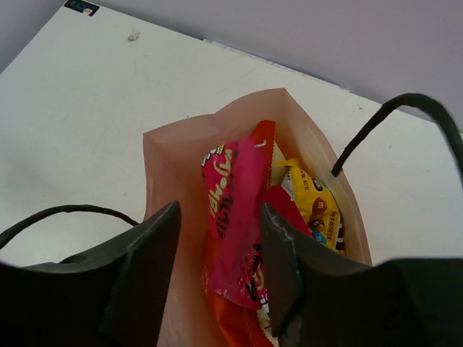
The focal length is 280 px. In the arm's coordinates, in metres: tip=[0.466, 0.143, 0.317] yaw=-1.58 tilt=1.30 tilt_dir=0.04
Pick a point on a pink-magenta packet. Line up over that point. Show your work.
Pink-magenta packet: at (235, 207)
Spot straight below the gripper: (230, 224)
Error right in the image ≈ 0.004 m
Error up in the image ≈ 0.010 m
Image right, in the arm's axes = (cos(yaw), sin(yaw)) = (cos(-1.58), sin(-1.58)) = (-0.009, -1.000)
Image up, in the arm's axes = (-sin(yaw), cos(yaw)) = (1.000, -0.009)
Move = error right × image right + error up × image up = 0.004 × (-0.009, -1.000) + 0.010 × (1.000, -0.009) = (0.010, -0.004) m
Target = tip + move = (0.466, 0.143) + (0.010, -0.004) = (0.476, 0.139) m
Distance to move = √(0.010² + (-0.004)²) = 0.011 m
Lined up already (within 0.02 m)? 0.011 < 0.02, so yes
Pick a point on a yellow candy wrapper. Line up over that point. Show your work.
Yellow candy wrapper: at (315, 207)
Spot straight below the gripper: (230, 224)
Error right in the image ≈ 0.054 m
Error up in the image ≈ 0.012 m
Image right, in the arm's axes = (cos(yaw), sin(yaw)) = (cos(-1.58), sin(-1.58)) = (-0.009, -1.000)
Image up, in the arm's axes = (-sin(yaw), cos(yaw)) = (1.000, -0.009)
Move = error right × image right + error up × image up = 0.054 × (-0.009, -1.000) + 0.012 × (1.000, -0.009) = (0.012, -0.054) m
Target = tip + move = (0.466, 0.143) + (0.012, -0.054) = (0.478, 0.089) m
Distance to move = √(0.012² + (-0.054)²) = 0.055 m
Lined up already (within 0.02 m)? 0.055 ≥ 0.02, so no
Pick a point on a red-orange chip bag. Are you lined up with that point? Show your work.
Red-orange chip bag: at (247, 322)
Spot straight below the gripper: (230, 224)
Error right in the image ≈ 0.004 m
Error up in the image ≈ -0.058 m
Image right, in the arm's axes = (cos(yaw), sin(yaw)) = (cos(-1.58), sin(-1.58)) = (-0.009, -1.000)
Image up, in the arm's axes = (-sin(yaw), cos(yaw)) = (1.000, -0.009)
Move = error right × image right + error up × image up = 0.004 × (-0.009, -1.000) + (-0.058) × (1.000, -0.009) = (-0.058, -0.003) m
Target = tip + move = (0.466, 0.143) + (-0.058, -0.003) = (0.408, 0.140) m
Distance to move = √((-0.058)² + (-0.003)²) = 0.058 m
Lined up (within 0.02 m)? 0.058 ≥ 0.02, so no
